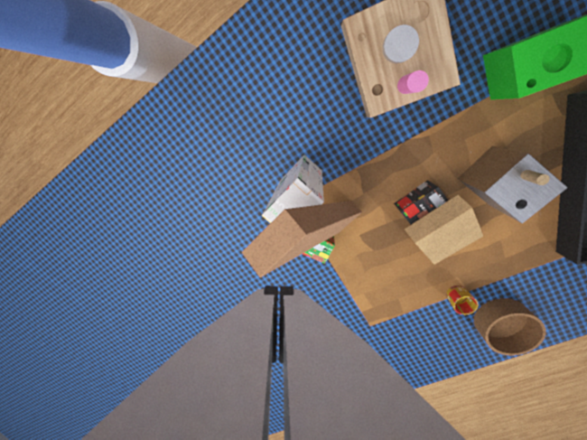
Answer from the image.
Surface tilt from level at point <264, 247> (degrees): 25
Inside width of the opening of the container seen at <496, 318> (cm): 7.6
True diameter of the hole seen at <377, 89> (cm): 1.4
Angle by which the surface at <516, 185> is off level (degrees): 0
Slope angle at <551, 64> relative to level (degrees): 0
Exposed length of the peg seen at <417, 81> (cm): 3.8
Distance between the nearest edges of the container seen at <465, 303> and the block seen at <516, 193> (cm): 14.0
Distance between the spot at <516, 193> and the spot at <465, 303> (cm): 21.3
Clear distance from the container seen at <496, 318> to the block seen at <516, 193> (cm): 17.0
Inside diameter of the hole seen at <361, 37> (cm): 0.9
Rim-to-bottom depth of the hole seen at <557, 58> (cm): 0.7
